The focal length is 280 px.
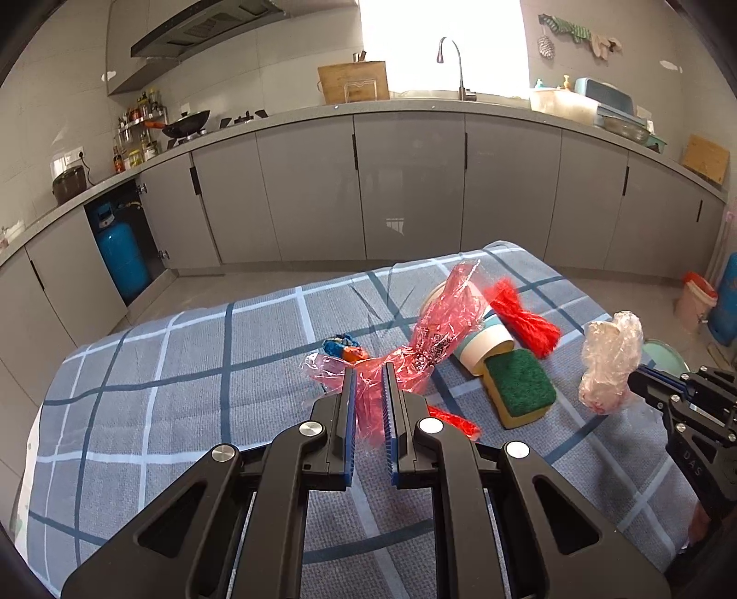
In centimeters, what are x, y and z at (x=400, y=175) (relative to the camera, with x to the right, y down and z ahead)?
(14.3, -50.4, 105.1)

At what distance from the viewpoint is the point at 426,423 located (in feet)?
0.25

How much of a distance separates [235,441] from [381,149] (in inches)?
42.35

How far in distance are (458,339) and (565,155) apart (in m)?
1.21

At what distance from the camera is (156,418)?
9.12 inches

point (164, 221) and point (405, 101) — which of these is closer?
point (405, 101)

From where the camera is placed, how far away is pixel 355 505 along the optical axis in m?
0.17

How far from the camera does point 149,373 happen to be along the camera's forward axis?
0.28 metres

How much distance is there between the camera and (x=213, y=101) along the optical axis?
4.400 feet

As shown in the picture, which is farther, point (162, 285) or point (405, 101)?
point (162, 285)

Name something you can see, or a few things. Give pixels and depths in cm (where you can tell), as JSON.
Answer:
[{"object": "counter", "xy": [414, 106], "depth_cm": 86.1}, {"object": "tap", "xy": [463, 94], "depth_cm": 111.1}, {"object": "blue gas cylinder", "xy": [120, 254]}, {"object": "bright window", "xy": [441, 41]}]

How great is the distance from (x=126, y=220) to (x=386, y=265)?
5.113 feet

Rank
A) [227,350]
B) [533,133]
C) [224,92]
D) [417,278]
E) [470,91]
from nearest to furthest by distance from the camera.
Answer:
[227,350] → [417,278] → [533,133] → [470,91] → [224,92]

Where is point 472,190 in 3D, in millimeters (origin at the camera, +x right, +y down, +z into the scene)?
(434, -455, 1034)

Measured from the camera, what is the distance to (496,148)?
2.972 ft

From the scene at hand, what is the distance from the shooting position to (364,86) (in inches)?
45.60

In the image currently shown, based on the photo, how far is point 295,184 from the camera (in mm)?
1131

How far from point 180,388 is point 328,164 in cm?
103.4
